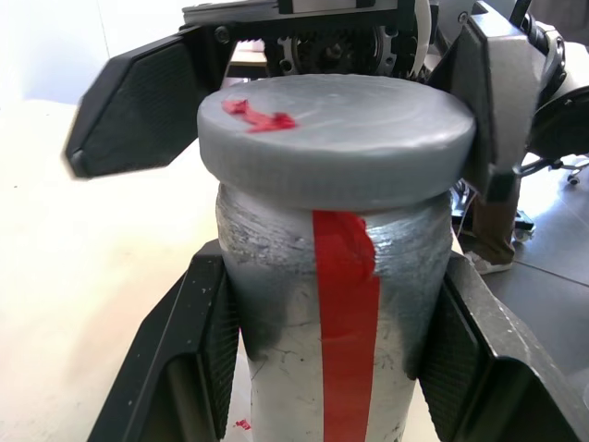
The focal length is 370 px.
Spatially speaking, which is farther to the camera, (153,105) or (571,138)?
(571,138)

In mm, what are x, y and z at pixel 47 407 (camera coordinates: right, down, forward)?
(-132, 100, 192)

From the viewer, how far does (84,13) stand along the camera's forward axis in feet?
2.531

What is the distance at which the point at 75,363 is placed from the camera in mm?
214

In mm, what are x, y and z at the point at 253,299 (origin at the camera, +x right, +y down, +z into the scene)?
(-8, 15, 69)

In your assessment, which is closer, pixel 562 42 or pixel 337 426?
pixel 337 426

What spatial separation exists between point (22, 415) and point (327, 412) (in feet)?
0.646

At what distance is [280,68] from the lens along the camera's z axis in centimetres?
12.4

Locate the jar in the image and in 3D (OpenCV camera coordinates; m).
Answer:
(277, 350), at (-0.003, 0.026, 0.071)

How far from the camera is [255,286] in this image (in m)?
0.066

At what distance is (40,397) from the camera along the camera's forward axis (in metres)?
0.196

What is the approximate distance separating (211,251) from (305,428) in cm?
4.5

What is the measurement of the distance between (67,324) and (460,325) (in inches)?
10.11

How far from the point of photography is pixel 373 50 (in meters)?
0.114

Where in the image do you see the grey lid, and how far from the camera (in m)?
(337, 128), 0.058 m

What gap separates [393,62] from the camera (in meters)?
0.116

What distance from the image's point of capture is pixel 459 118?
0.205 feet

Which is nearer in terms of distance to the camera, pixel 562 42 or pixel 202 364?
pixel 202 364
